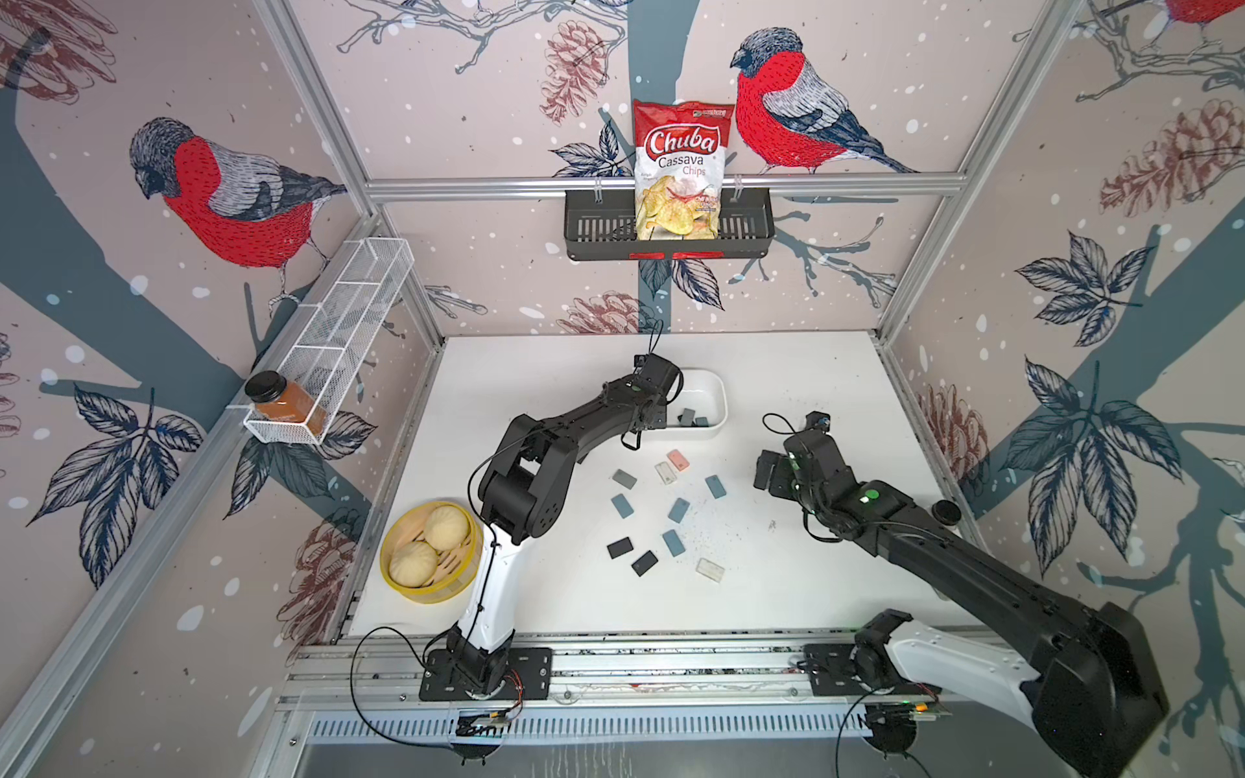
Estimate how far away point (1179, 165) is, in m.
0.591
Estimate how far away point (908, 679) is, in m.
0.618
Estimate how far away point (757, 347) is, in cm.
119.8
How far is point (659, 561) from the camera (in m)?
0.857
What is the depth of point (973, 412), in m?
0.964
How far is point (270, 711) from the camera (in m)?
0.716
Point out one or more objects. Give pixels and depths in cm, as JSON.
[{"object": "blue eraser", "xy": [714, 483], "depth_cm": 95.8}, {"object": "black eraser", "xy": [625, 545], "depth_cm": 87.8}, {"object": "Chuba cassava chips bag", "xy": [680, 144], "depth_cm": 86.6}, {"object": "clear jar black lid", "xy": [944, 508], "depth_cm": 81.9}, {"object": "orange spice jar black lid", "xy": [273, 395], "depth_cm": 60.1}, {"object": "black eraser bottom", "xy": [646, 561], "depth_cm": 85.5}]
